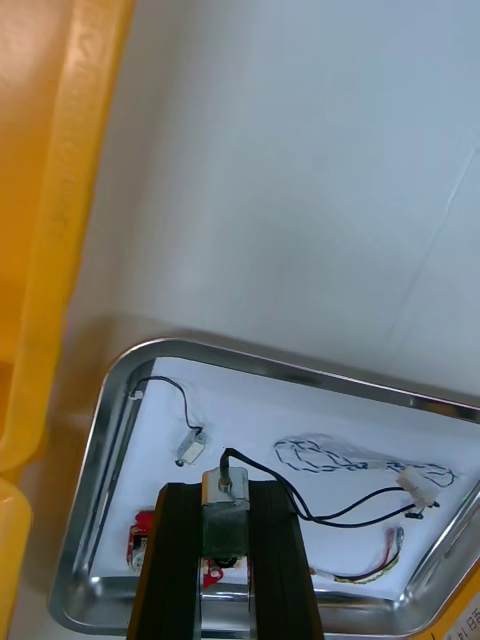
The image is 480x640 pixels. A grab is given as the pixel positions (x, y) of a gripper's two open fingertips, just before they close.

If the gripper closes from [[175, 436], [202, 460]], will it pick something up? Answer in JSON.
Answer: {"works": true}

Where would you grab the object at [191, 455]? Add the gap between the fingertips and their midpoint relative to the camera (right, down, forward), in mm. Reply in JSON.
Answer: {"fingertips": [[168, 440], [213, 458]], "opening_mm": 37, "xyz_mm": [-28, 98, 276]}

